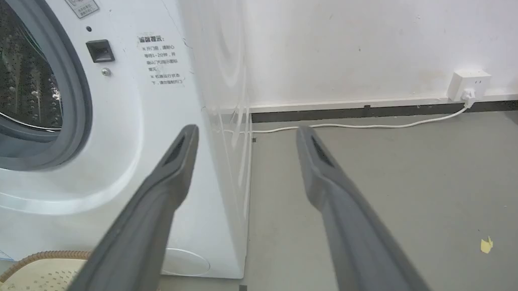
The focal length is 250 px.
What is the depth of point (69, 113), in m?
0.29
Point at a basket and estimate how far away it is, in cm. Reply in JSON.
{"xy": [36, 280], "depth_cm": 42.9}
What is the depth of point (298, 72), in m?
0.78
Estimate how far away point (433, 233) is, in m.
0.51
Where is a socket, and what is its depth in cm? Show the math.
Position in the image: (468, 79)
Edges: (448, 86), (488, 86)
Apparent span = 488 - 448 = 40 px
True span ≈ 11.5 cm
Distance = focal length × true span / apparent span = 250 × 11.5 / 40 = 71.9 cm
